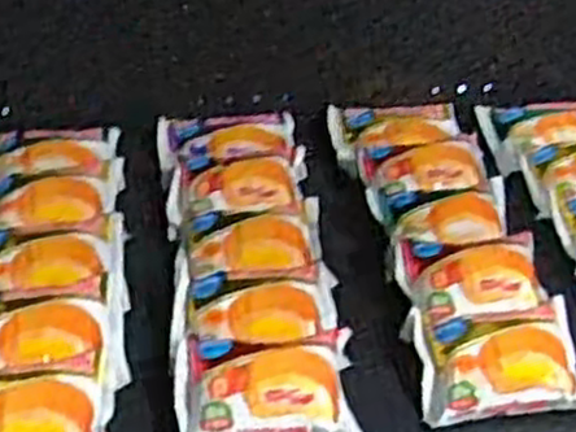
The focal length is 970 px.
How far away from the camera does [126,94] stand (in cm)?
79.1

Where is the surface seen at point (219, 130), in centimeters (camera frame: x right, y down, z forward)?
(-5.4, -6.8, 76.5)

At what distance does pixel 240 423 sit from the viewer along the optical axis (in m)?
0.54

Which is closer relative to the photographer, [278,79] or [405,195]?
[405,195]

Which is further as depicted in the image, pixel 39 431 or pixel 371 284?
pixel 371 284

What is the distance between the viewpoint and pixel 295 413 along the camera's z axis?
550mm

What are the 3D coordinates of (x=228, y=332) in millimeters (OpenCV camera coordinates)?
(-36, 72, 598)

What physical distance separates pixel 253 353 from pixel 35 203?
0.21m

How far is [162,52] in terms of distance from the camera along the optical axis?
789 mm

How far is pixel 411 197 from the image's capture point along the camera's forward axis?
2.264ft

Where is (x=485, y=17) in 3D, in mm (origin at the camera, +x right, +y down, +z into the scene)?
(169, -169, 817)

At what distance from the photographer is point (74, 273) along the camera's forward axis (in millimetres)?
629

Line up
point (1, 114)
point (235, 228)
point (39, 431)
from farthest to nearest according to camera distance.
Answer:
1. point (1, 114)
2. point (235, 228)
3. point (39, 431)

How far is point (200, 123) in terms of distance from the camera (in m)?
0.78

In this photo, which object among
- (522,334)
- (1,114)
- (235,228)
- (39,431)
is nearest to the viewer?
(39,431)

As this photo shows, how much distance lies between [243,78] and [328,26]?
0.08 m

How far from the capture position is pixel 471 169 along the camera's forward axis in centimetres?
72.4

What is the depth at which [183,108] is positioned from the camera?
2.616ft

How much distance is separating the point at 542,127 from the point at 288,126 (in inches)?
8.26

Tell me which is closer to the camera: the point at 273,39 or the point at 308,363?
the point at 308,363

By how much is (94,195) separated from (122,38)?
0.16 meters

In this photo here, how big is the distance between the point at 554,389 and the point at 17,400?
309 mm

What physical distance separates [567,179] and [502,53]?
146 millimetres
